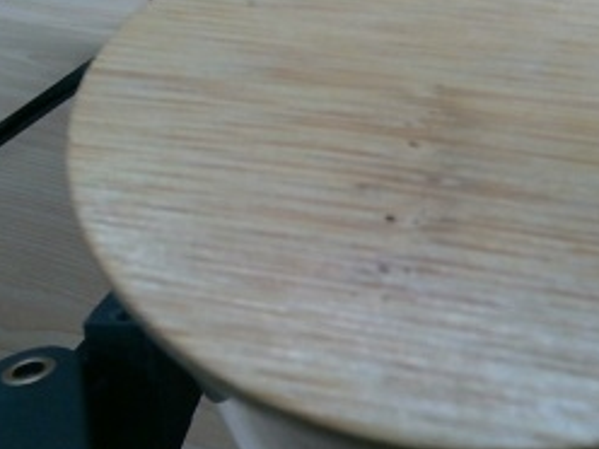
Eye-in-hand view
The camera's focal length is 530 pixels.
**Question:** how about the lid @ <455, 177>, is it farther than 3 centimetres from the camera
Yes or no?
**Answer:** yes

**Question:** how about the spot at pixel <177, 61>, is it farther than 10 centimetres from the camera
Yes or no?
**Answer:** no

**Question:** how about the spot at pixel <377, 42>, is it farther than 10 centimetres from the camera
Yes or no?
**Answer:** no

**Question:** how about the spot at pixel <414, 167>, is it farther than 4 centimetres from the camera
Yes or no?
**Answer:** yes

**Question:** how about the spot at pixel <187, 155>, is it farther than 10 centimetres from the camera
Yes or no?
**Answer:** no

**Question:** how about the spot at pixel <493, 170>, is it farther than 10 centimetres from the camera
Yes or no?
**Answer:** no

